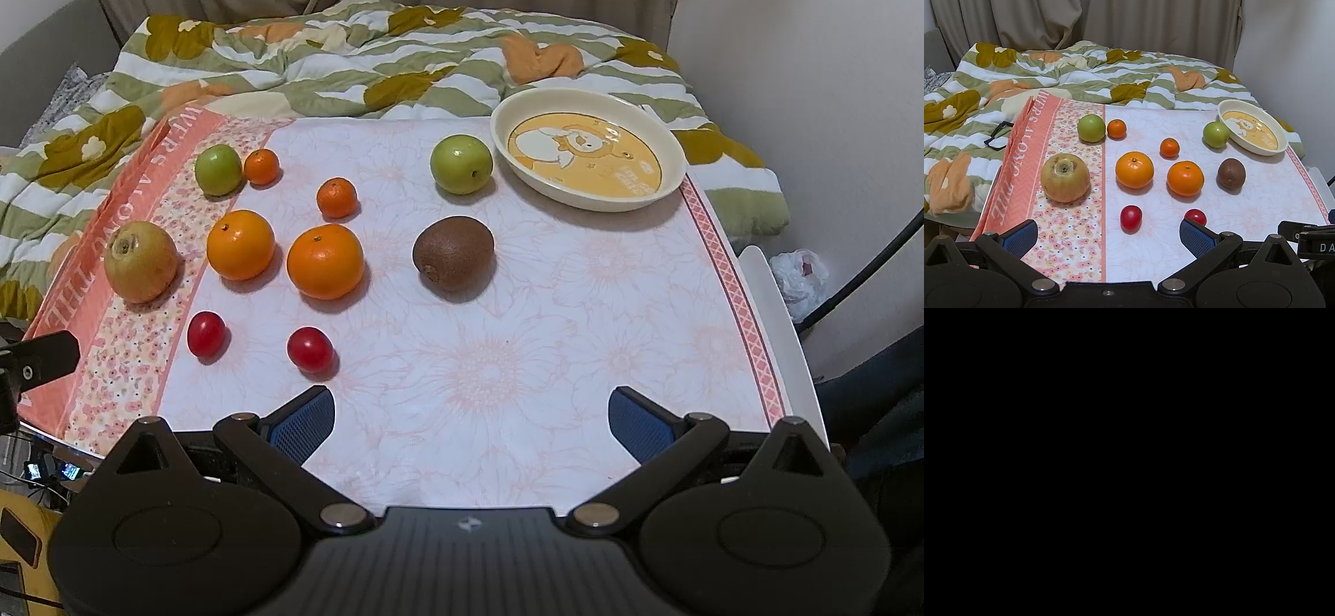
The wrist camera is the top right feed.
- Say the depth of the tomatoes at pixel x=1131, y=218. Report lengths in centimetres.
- 28.8 cm.
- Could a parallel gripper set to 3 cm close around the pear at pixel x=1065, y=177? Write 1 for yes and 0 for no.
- 0
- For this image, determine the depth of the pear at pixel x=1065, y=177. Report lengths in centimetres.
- 29.2 cm.
